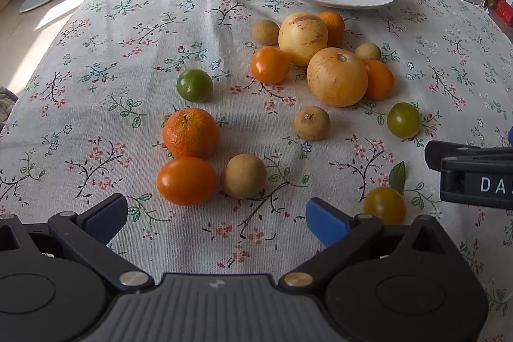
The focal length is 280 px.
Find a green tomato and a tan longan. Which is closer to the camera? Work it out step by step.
Green tomato: at (194, 84), depth ≈ 20.5 cm
Tan longan: at (243, 176), depth ≈ 16.1 cm
Comparison: 16.1 < 20.5
Closer: tan longan
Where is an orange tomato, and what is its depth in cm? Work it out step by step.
Position in the image: (185, 181)
Edges: (156, 181), (216, 181)
Size in the image = 216 - 156 = 60 px
True size ≈ 3.6 cm
Depth = focal length × true size / size in the image = 280 × 3.6 / 60 = 16.8 cm
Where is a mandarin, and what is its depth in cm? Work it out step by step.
Position in the image: (191, 133)
Edges: (162, 131), (219, 135)
Size in the image = √((219 - 162)² + (135 - 131)²) = 57 px
True size ≈ 3.8 cm
Depth = focal length × true size / size in the image = 280 × 3.8 / 57 = 18.7 cm
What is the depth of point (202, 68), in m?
0.242
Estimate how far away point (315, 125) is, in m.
0.180
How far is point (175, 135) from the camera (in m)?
0.175
